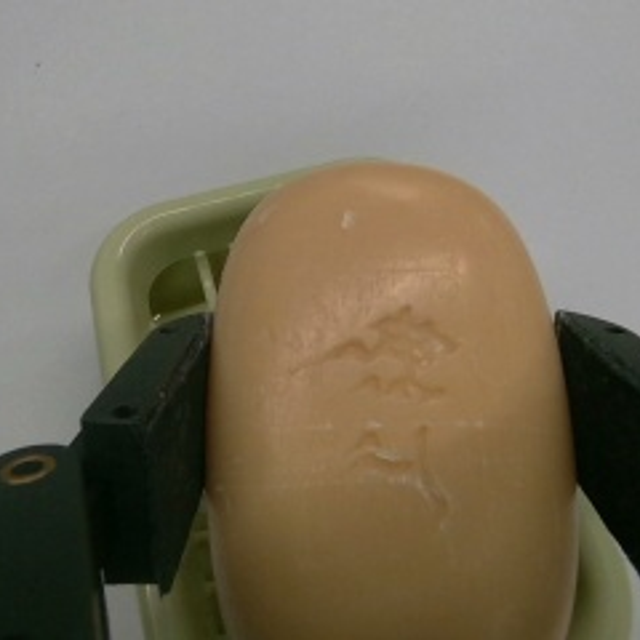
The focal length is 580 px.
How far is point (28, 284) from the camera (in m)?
0.164
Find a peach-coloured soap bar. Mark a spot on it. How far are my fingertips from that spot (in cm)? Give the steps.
Where the fingertips would meet: pixel (372, 358), depth ≈ 11.4 cm
Peach-coloured soap bar: pixel (390, 481), depth ≈ 7.4 cm
Ahead = object depth - fingertip depth = 7.4 - 11.4 = -4.0 cm
Right of the fingertips ≈ -0.1 cm
Down from the fingertips ≈ 1.3 cm
Total distance = √(ahead² + right² + down²) = √((-4.0)² + (-0.1)² + 1.3²) = 4.2 cm
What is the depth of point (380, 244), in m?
0.086
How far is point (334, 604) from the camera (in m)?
0.072
